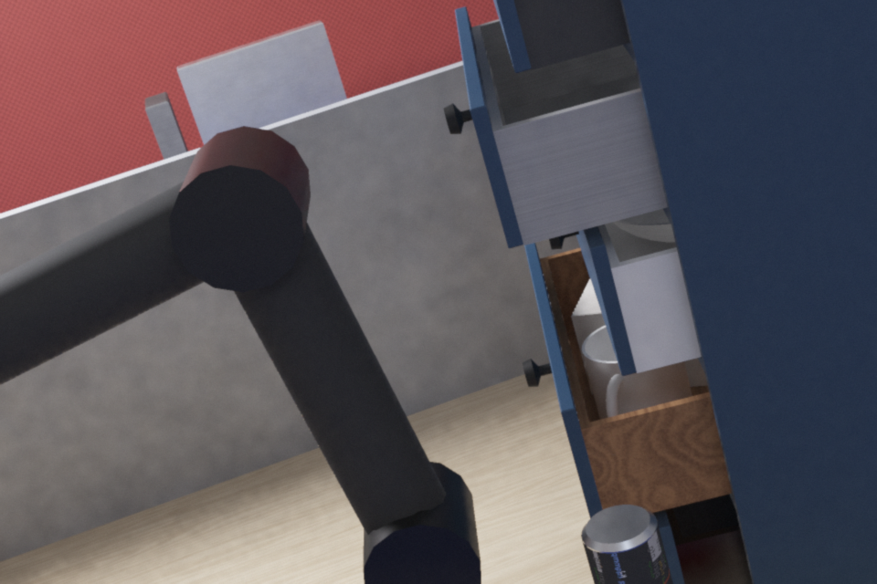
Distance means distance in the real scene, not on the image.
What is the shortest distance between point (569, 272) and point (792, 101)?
1.650 ft

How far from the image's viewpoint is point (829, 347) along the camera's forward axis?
3.399ft

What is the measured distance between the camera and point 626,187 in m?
1.007

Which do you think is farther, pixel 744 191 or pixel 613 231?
pixel 613 231

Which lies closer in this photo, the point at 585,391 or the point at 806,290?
the point at 806,290

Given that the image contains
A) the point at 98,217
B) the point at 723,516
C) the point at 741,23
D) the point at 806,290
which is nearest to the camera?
the point at 741,23

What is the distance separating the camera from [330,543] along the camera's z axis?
149.0cm

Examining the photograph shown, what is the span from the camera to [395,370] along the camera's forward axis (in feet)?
5.553

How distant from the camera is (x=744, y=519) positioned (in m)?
1.095

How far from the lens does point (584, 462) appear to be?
109.5 cm

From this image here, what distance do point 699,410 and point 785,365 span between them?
0.081m

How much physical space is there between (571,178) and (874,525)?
390 millimetres

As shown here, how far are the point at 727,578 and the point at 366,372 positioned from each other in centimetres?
38.1

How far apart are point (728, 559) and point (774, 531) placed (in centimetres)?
5.6

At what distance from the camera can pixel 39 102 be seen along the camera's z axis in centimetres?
384.6

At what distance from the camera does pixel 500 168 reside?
99.7cm

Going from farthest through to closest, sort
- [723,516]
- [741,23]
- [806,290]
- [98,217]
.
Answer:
[98,217]
[723,516]
[806,290]
[741,23]

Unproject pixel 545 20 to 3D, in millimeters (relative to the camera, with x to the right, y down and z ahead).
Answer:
(77, -194, 957)

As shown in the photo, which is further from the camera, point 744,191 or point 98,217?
point 98,217

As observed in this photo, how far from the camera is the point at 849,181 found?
98.4cm

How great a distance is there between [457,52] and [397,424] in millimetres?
3197

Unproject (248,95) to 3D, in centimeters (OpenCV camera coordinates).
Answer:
(-46.9, -48.5, 330.3)

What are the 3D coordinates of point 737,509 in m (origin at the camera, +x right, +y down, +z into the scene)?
(0.243, 0.177, 1.091)
